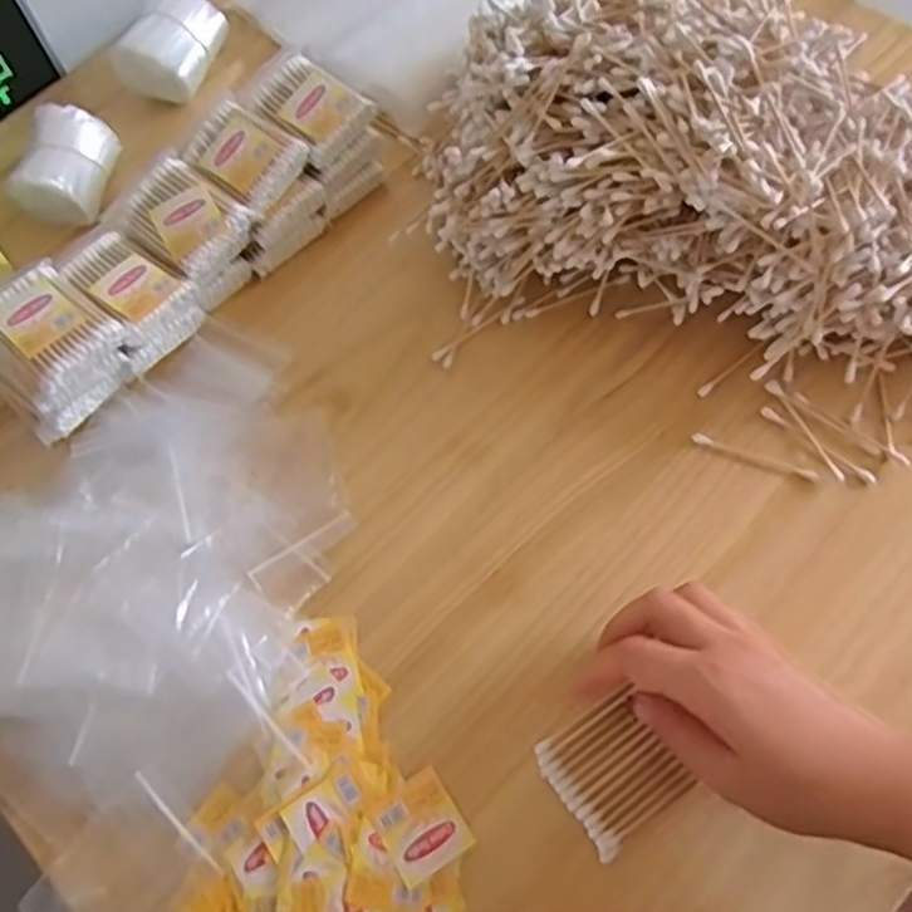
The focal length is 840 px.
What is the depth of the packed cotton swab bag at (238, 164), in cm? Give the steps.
Edge pixels: (201, 122), (291, 186)
Physical span ≈ 7.1 cm
Span in the image = √((291 − 201)² + (186 − 122)²) = 110 px
Distance from the camera = focal length × physical span / span in the image = 840 × 7.1 / 110 = 54.2 cm
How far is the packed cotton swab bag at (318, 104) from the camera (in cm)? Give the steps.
Edge pixels: (266, 65), (351, 144)
Physical span ≈ 7.8 cm
Span in the image = √((351 − 266)² + (144 − 65)²) = 116 px
Distance from the camera = focal length × physical span / span in the image = 840 × 7.8 / 116 = 56.5 cm
